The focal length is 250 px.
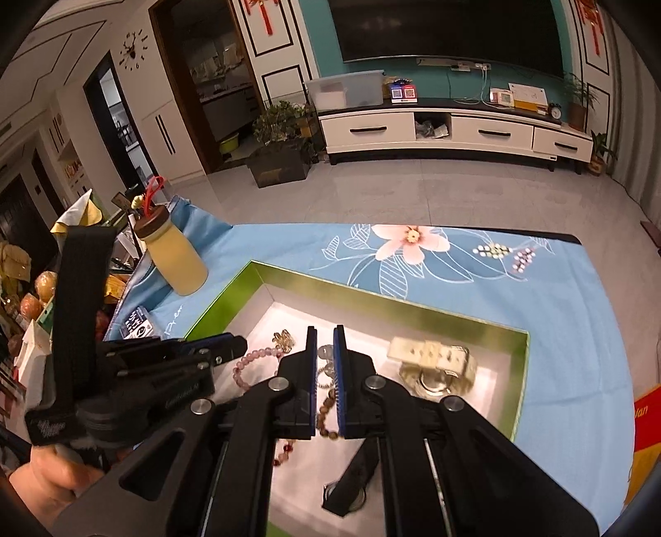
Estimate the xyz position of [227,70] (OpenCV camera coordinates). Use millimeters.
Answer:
(-1492, -2994, 2738)

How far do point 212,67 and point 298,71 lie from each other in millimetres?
2533

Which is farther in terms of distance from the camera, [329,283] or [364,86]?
[364,86]

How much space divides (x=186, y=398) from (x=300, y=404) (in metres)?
0.074

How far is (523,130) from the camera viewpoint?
3.509 feet

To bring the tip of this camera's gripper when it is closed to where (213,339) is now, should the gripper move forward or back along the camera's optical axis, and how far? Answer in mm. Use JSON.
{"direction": "forward", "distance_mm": 51}

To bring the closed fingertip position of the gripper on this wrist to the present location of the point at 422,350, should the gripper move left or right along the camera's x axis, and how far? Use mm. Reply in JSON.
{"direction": "right", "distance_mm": 69}

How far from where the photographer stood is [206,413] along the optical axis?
59 mm

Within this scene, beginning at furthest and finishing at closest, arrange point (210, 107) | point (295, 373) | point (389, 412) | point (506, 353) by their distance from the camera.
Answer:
point (210, 107) > point (506, 353) > point (295, 373) > point (389, 412)

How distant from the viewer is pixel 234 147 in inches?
109.25

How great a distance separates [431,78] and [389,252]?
1.729 m

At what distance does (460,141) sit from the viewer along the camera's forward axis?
130.5 cm

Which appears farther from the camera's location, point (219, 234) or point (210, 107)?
point (210, 107)

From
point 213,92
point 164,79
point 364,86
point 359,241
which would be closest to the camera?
point 359,241

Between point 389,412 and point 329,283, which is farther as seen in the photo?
point 329,283

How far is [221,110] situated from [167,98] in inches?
33.50

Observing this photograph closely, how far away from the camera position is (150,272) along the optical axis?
0.341 m

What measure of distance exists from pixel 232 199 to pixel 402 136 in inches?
48.34

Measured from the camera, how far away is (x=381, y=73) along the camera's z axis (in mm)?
1140

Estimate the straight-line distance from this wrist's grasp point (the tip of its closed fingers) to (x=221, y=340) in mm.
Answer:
99

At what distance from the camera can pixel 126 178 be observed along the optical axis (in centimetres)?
266.7

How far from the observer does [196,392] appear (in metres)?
0.113

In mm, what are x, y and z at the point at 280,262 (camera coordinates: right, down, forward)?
(-68, -8, 370)

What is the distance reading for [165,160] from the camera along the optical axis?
2284mm

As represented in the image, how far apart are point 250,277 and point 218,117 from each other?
122.27 inches

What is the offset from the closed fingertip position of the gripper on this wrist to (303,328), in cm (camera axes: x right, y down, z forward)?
(-2.7, 3.0, 14.7)

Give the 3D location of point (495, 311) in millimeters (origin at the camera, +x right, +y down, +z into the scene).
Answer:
(186, 47, 233)
